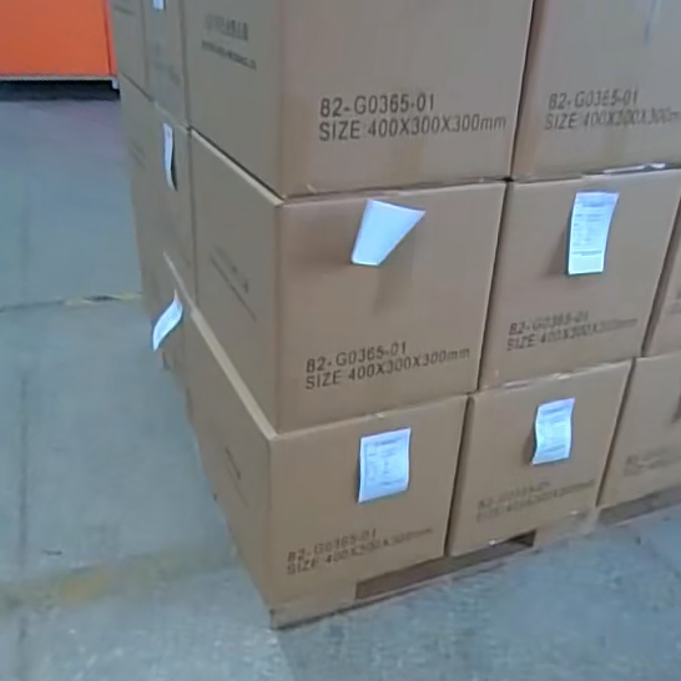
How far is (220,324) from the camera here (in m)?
1.096

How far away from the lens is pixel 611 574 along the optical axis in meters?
1.299

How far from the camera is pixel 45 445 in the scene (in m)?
1.550

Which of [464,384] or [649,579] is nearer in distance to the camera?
[464,384]

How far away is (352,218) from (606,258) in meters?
0.407

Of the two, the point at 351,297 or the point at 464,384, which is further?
the point at 464,384

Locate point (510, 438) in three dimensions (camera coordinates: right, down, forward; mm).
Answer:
(257, 148, 1082)

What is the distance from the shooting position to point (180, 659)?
1.087m

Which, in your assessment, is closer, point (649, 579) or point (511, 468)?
point (511, 468)

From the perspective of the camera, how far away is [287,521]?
0.972m

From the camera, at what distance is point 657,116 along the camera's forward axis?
3.056ft

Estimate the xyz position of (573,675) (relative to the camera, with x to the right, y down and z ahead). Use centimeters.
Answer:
(35.5, 51.0, 109.5)

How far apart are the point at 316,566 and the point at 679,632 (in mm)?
639

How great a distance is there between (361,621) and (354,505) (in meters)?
0.273

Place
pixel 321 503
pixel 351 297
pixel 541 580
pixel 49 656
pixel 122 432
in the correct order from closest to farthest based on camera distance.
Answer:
pixel 351 297, pixel 321 503, pixel 49 656, pixel 541 580, pixel 122 432

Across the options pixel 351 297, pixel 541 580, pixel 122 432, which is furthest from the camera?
pixel 122 432

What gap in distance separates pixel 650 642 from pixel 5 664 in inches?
39.65

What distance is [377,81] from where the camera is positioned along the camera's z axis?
76.6 cm

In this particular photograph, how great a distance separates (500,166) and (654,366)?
1.563 feet

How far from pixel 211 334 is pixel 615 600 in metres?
0.825

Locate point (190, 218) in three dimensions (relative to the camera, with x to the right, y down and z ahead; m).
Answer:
(-0.245, -0.198, 1.172)

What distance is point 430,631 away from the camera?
1152 millimetres

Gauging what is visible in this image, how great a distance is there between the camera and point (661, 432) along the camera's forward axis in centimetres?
122.4
